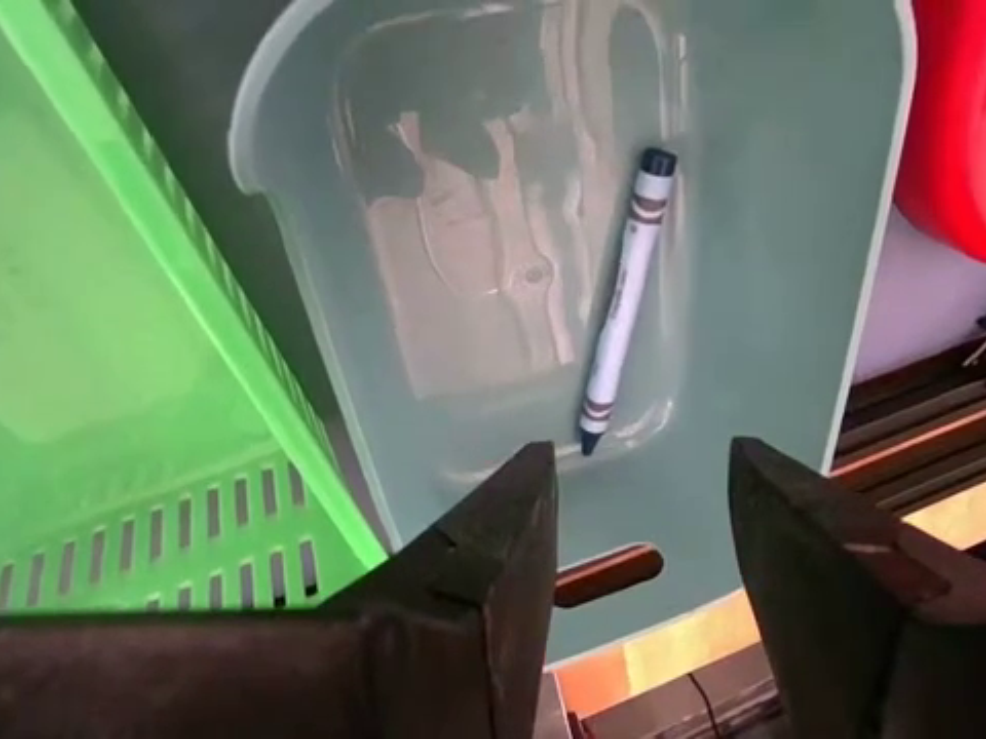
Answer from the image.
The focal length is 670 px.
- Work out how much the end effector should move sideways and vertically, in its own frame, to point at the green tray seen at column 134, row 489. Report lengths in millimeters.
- Left 120 millimeters / down 31 millimeters
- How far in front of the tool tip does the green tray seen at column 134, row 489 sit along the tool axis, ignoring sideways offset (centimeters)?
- ~5 centimeters
